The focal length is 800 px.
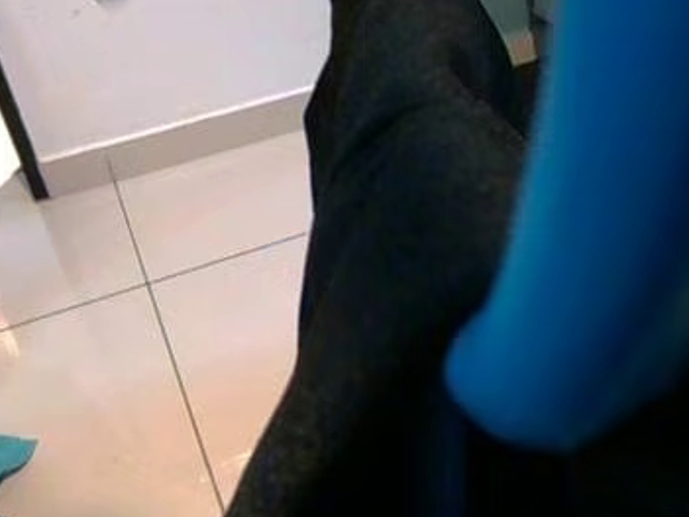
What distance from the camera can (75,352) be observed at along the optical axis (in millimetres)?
1208

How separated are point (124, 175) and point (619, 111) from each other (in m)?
1.561

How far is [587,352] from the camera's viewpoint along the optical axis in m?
0.073

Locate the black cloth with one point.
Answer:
(413, 266)

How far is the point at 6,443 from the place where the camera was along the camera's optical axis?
1.091m

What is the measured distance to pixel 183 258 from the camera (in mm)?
1369

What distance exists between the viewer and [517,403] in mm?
78

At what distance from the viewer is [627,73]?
0.071 metres

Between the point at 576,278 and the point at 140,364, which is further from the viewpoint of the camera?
the point at 140,364

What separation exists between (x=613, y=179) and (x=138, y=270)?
1330mm

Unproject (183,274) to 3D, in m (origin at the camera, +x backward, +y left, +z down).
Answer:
(-1.340, 0.271, 0.025)

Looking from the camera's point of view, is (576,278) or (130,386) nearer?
(576,278)

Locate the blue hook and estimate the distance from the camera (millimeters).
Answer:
[668,107], 69 millimeters

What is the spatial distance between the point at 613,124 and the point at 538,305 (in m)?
0.018

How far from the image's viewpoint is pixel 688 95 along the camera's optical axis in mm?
69

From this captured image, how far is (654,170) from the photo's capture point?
69 millimetres

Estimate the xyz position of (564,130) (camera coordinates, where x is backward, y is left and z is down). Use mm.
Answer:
(-72, -20, -12)

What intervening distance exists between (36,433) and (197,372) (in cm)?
23.5
